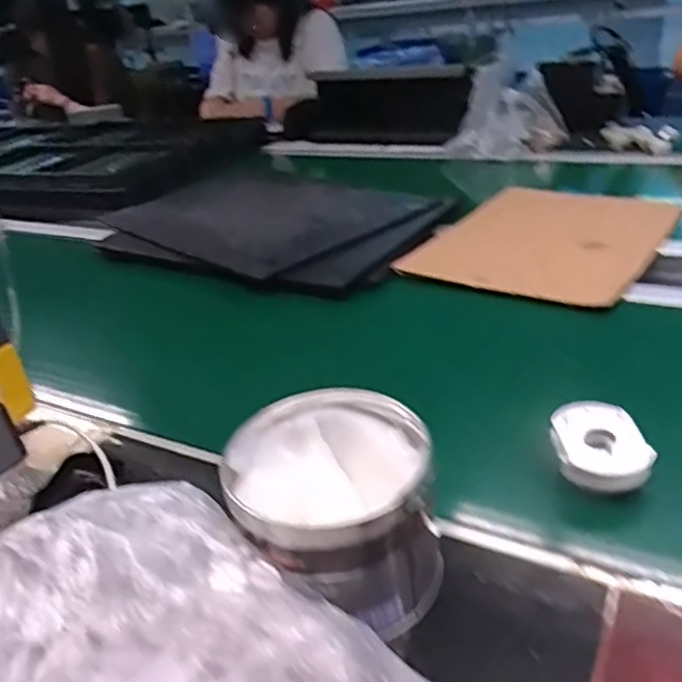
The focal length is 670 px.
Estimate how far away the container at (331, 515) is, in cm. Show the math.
Endpoints: (386, 394), (386, 642)
True span ≈ 16.1 cm
Span in the image = 642 - 394 = 248 px
Depth = focal length · true span / span in the image = 670 · 16.1 / 248 = 43.5 cm
